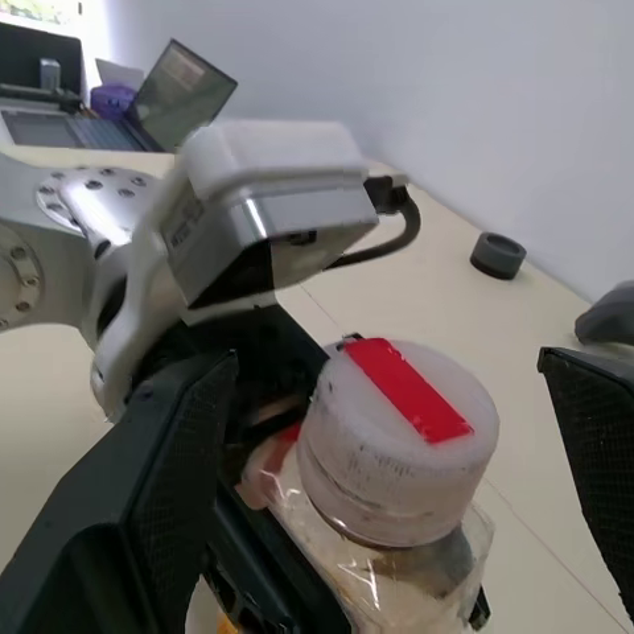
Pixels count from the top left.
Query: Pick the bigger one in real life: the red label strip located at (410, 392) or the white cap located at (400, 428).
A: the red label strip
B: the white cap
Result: B
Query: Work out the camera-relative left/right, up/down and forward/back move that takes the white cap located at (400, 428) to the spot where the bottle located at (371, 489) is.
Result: 5 millimetres to the left, 12 millimetres down, 1 millimetre forward
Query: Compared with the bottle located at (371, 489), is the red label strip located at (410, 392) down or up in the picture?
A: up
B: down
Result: A
